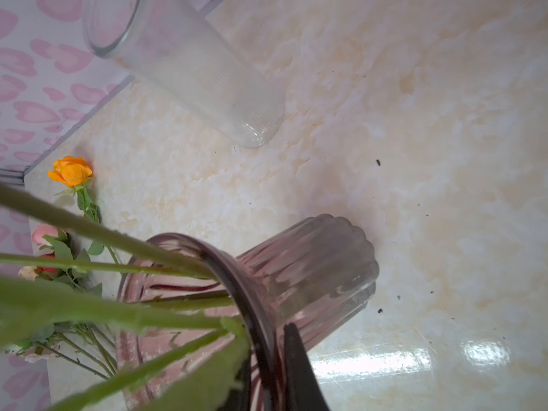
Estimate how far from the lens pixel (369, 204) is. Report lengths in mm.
~265 mm
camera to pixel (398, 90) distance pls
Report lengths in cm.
~25.7 cm
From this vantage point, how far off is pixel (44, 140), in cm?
~54.8 cm
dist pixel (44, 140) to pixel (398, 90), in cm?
~76.6 cm
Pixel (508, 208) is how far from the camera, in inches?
~8.7 in
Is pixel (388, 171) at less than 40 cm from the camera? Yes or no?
Yes
